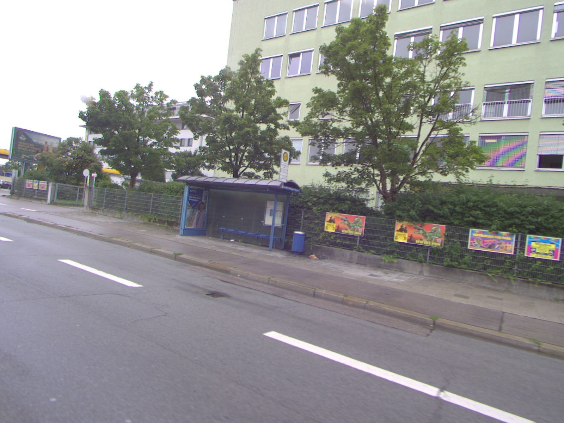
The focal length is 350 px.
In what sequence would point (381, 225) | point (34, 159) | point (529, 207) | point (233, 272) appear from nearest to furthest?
point (233, 272) < point (529, 207) < point (381, 225) < point (34, 159)

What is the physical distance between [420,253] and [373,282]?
10.0 feet

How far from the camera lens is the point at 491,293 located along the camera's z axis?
9384 millimetres

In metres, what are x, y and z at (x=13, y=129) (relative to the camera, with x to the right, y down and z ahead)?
(-24.02, -7.04, 32.41)

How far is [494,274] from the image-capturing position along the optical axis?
1011 centimetres

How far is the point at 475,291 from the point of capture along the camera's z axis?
947 centimetres

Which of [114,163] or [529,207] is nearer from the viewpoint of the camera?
[529,207]

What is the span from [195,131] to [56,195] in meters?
16.2

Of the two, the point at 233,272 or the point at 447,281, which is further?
the point at 447,281

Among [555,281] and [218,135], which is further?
[218,135]

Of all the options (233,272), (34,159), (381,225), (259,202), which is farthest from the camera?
(34,159)

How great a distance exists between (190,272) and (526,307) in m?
8.28

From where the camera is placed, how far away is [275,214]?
44.0ft

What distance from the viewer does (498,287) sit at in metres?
10.0

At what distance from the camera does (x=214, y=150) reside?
15784mm

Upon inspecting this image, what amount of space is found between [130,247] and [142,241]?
3.41ft

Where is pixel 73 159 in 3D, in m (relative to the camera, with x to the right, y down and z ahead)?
(-19.18, -4.60, 33.12)

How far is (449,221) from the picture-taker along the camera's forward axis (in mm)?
11017

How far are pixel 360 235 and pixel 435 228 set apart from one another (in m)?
2.61

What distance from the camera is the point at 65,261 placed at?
8.01m

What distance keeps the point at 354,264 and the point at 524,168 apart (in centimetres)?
1241

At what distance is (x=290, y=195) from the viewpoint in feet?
49.7

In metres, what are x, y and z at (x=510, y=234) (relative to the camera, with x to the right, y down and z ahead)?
(6.80, 0.67, 10.02)
